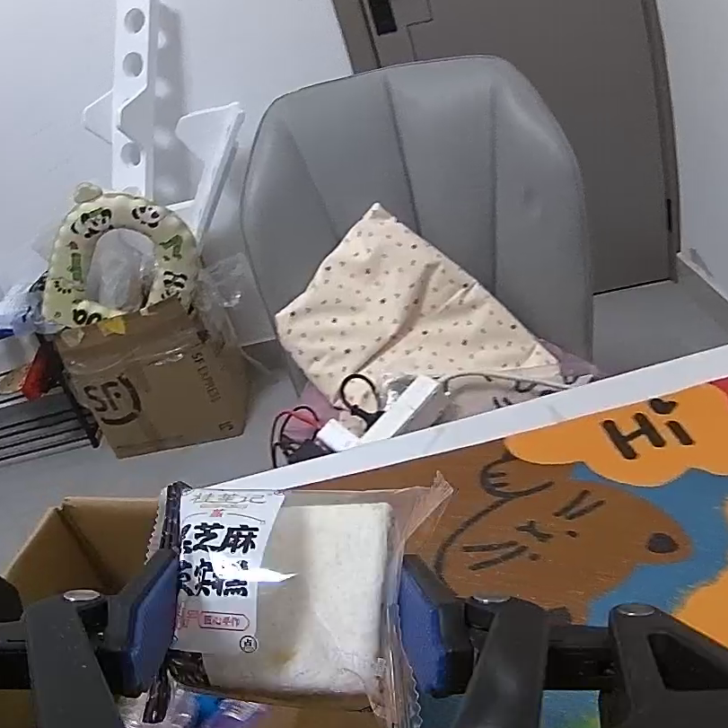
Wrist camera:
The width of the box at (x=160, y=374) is 0.5 m.
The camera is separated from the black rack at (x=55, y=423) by 2.1 m.
